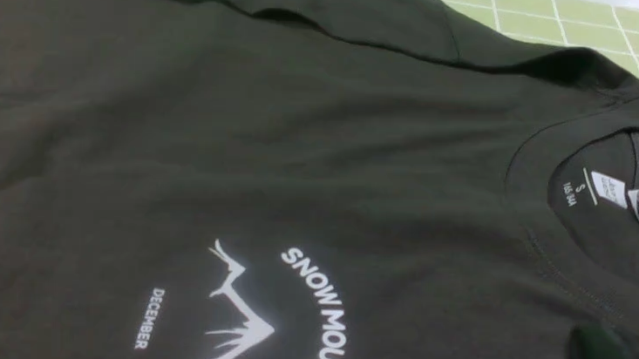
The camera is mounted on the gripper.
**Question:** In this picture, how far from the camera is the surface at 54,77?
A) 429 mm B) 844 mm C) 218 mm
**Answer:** A) 429 mm

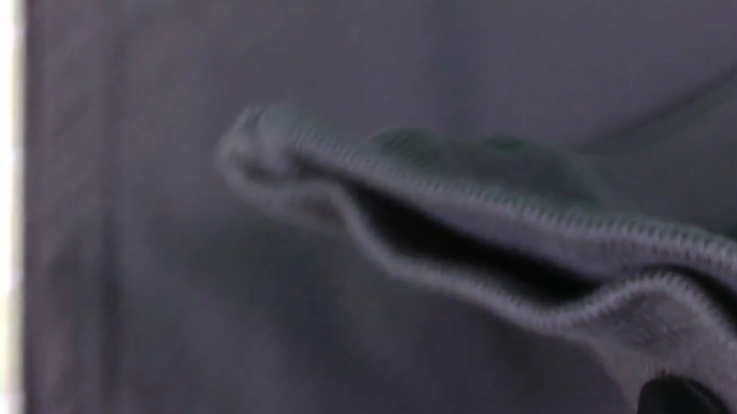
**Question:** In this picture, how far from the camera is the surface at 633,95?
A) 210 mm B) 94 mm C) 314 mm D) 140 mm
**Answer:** C) 314 mm

